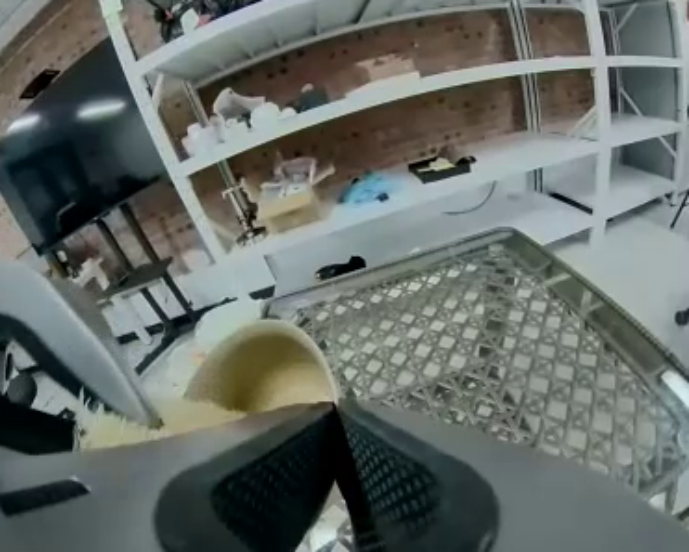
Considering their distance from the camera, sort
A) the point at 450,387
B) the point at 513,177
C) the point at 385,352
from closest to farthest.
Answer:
the point at 450,387 → the point at 385,352 → the point at 513,177

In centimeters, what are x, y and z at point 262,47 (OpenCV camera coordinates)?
(-39.1, -109.7, 108.2)

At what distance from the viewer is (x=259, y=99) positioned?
1.007 metres

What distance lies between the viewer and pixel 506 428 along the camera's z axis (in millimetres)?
288

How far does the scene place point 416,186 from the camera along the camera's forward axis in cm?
113.1

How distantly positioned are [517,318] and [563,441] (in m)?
0.206

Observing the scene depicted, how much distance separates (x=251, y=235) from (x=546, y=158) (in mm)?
1379

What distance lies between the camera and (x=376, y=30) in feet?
3.996

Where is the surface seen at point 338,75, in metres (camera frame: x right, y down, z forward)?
(-0.027, -1.097, 1.328)

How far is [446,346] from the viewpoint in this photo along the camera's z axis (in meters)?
0.420

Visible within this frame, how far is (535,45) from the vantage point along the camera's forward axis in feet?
4.123

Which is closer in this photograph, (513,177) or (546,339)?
(546,339)

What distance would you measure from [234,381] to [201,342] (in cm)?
110.9

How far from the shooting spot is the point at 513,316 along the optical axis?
419mm

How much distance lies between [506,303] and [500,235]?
0.723ft

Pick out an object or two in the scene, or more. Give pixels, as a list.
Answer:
- dark screen [77,166]
- table stand white shelves [450,67]

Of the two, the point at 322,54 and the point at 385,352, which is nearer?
the point at 385,352

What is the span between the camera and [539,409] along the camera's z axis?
28.9cm
